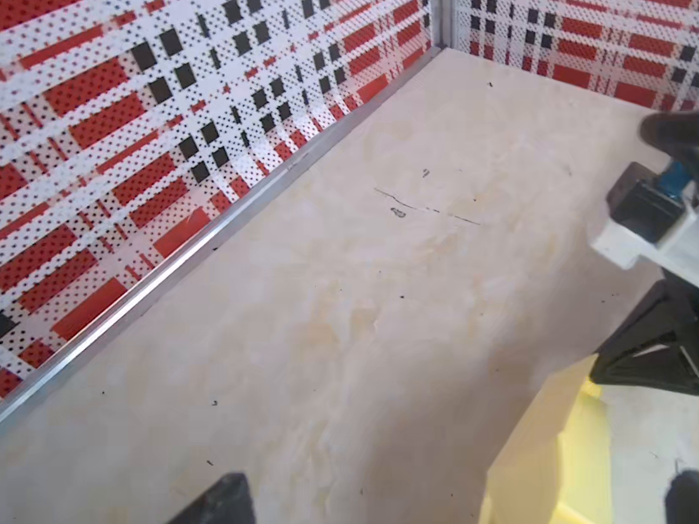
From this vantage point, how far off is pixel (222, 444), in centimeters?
39.9

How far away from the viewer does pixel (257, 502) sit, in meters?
0.364

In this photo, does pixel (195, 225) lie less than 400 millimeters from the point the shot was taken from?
no

